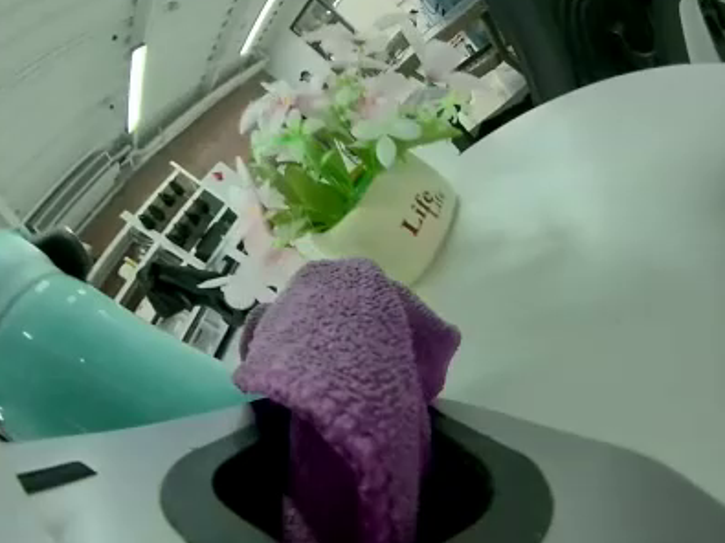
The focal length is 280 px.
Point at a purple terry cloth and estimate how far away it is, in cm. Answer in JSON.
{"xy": [347, 349], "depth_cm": 7.7}
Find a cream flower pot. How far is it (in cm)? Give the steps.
Position in the image: (401, 222)
Opposite edges: (362, 202), (421, 275)
Span in pixels = √((421 − 362)² + (275 − 202)²) = 94 px
Real span ≈ 6.9 cm
Depth = focal length × real span / span in pixels = 280 × 6.9 / 94 = 20.6 cm
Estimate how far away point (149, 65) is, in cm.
243.0
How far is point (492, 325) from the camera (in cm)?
14.1
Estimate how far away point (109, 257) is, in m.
2.668
